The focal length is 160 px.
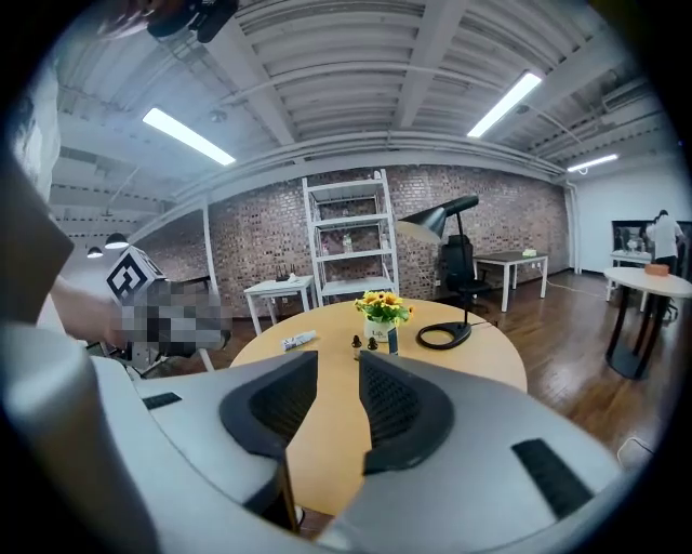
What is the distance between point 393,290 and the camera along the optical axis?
211.2 cm

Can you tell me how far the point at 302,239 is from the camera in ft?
8.480

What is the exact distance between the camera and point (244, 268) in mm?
2726

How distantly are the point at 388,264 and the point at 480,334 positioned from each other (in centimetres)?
210.4

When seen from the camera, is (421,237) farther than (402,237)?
No

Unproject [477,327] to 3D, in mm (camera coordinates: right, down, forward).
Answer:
(519, 218, 503)

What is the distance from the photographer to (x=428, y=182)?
2330mm

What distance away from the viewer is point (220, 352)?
1813 mm

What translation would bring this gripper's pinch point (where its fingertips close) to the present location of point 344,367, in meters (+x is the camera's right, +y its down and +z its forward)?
(0.013, 0.237, 0.341)

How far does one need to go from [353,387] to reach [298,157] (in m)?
2.787

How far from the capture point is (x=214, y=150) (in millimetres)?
1311

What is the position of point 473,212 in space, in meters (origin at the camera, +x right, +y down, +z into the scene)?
(2.293, -1.020, 2.319)

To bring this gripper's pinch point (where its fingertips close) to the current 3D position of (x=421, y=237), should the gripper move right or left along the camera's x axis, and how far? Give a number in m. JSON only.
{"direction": "right", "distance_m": 0.258}

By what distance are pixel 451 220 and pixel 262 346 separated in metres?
3.025

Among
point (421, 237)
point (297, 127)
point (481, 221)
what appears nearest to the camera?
point (421, 237)

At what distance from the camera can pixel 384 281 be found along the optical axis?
7.028 ft

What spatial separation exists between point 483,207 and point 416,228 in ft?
10.379

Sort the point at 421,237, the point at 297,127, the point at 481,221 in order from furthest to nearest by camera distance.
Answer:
the point at 481,221
the point at 297,127
the point at 421,237

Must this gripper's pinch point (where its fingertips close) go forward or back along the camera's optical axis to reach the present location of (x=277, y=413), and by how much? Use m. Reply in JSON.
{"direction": "back", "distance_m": 0.043}

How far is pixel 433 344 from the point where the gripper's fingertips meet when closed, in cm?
50.3

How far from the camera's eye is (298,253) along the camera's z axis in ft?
8.578

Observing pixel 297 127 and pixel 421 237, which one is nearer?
pixel 421 237

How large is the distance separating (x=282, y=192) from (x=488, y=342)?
302.3 cm

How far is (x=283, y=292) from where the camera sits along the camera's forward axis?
1.906 m

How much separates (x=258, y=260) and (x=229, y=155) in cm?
170.5

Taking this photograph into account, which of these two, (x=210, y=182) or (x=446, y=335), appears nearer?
(x=446, y=335)

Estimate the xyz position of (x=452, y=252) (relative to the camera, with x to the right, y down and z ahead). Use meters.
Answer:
(1.614, -0.265, 2.115)
